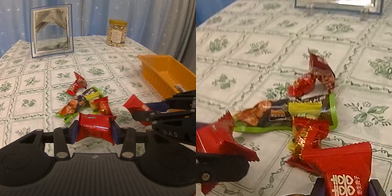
Operator: How far is the spot at pixel 260,53 from where the picture was taken (centimeters)?
Robot: 38.8 cm, roughly.
Operator: How far is the spot at pixel 296,49 to the spot at pixel 388,60 (centimeters)?
Robot: I'd say 13.4 cm.
Operator: What's the camera depth reading for the spot at pixel 314,16 (centimeters)?
Robot: It's about 45.7 cm away.
Operator: how far is the spot at pixel 260,53 from the spot at pixel 329,111 in real life
Report lengths in centimeters.
Robot: Approximately 19.3 cm.
Operator: camera to the spot at pixel 197,112 distance pls
Report lengths in centimeters.
Robot: The camera is 30.7 cm from the spot at pixel 197,112.
